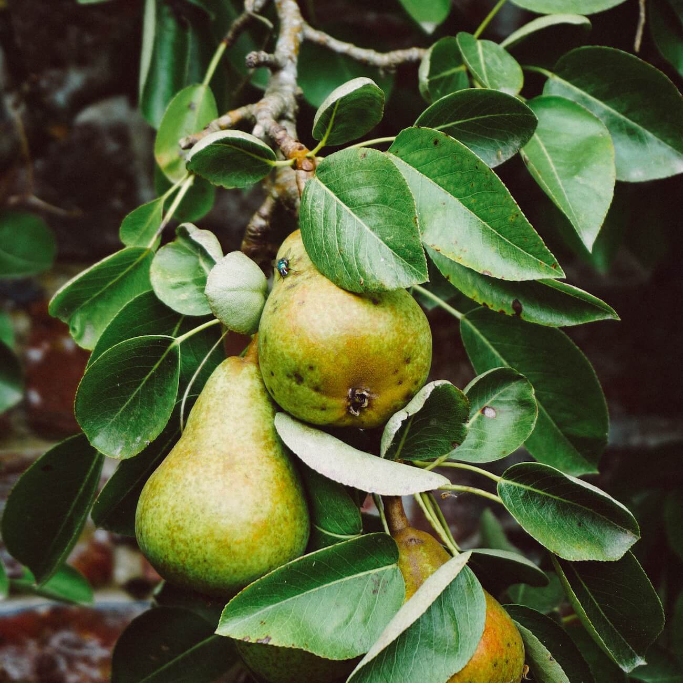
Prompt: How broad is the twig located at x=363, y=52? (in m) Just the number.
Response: 0.007

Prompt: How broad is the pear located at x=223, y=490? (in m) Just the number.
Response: 0.058

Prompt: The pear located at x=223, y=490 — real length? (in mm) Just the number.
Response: 92

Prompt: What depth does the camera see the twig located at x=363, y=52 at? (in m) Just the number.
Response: 0.447

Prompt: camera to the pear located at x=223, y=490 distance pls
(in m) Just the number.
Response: 0.335

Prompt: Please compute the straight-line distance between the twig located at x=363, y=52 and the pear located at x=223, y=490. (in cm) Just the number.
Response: 22.6

